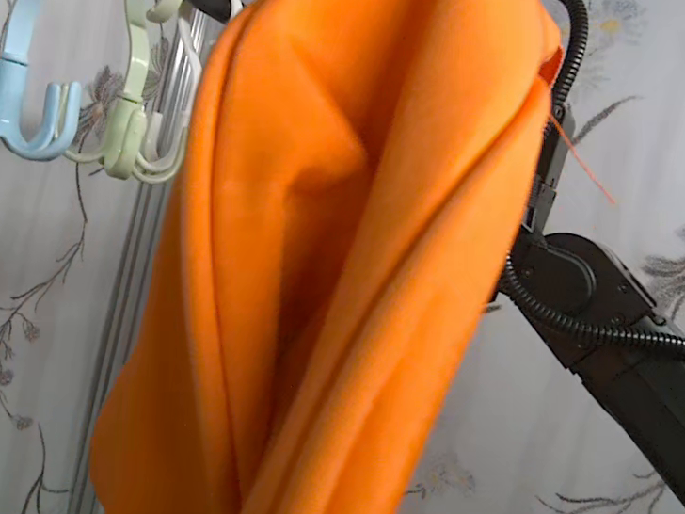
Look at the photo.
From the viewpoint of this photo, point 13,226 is 0.742 m away.
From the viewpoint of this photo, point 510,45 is 0.087 m away.
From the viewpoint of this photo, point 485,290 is 0.084 m away.
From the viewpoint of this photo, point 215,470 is 0.082 m away.
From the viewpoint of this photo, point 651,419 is 0.359 m away.
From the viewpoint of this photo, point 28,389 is 0.827 m away.
